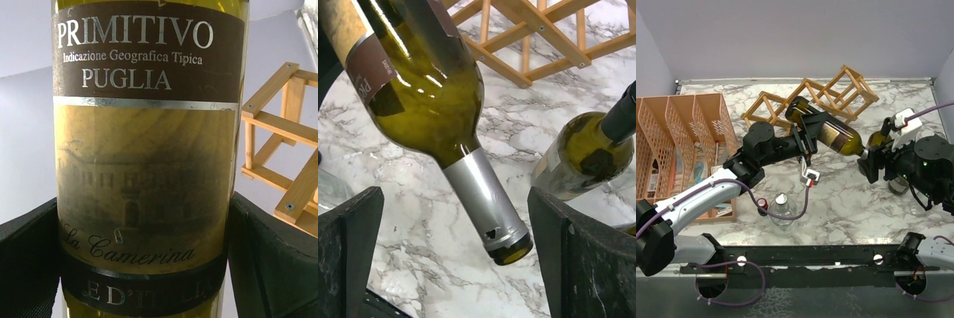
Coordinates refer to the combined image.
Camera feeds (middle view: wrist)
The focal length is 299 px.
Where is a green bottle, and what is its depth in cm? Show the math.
Position in the image: (585, 146)
Endpoints: (589, 112), (624, 170)
Size in the image = √((624 - 589)² + (170 - 112)²) = 68 px
Actual size ≈ 6.5 cm
Distance from the camera = focal length × actual size / size in the image = 299 × 6.5 / 68 = 28.6 cm
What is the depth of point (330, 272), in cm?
9.2
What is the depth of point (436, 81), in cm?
15.7
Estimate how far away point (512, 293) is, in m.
0.433
